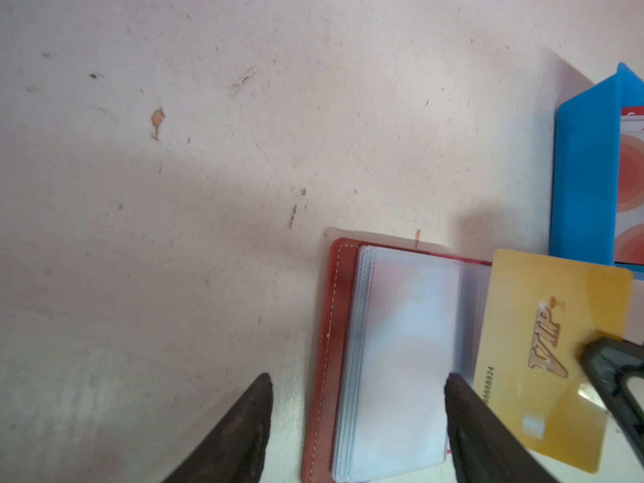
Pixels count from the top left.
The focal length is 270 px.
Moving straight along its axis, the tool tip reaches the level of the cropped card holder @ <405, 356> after 3 cm.
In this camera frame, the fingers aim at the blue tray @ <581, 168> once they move up.
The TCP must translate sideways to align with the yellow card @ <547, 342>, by 9 cm right.
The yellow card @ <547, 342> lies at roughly 12 cm from the camera.
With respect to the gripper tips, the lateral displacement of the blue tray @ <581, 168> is 16 cm right.
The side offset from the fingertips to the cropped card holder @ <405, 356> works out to 2 cm right.
